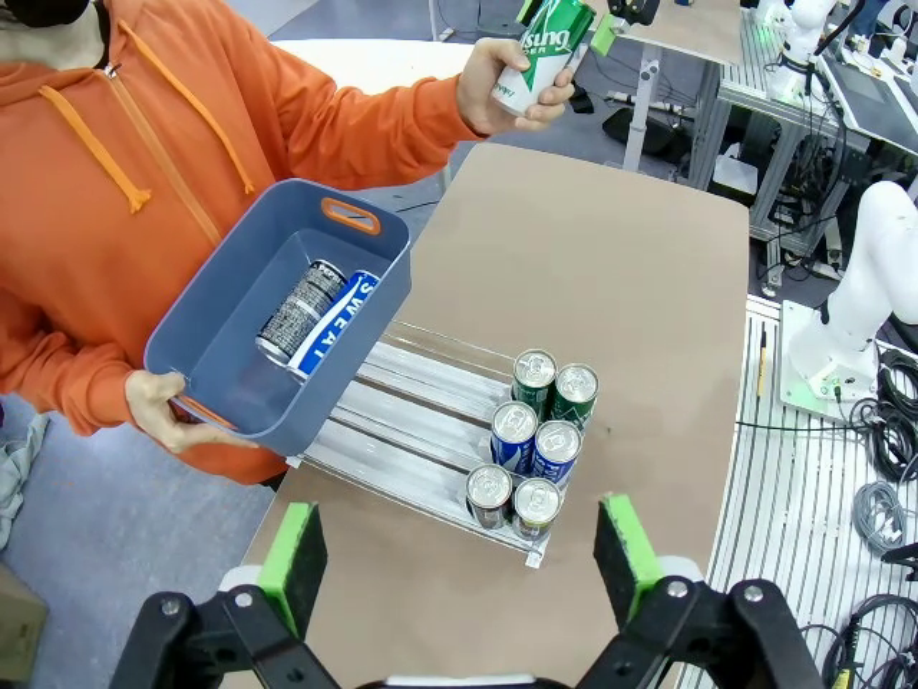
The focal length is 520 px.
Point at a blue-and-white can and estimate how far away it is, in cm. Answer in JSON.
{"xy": [514, 424], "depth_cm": 56.9}
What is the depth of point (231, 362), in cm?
55.4
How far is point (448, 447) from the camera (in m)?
0.703
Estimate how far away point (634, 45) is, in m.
3.119
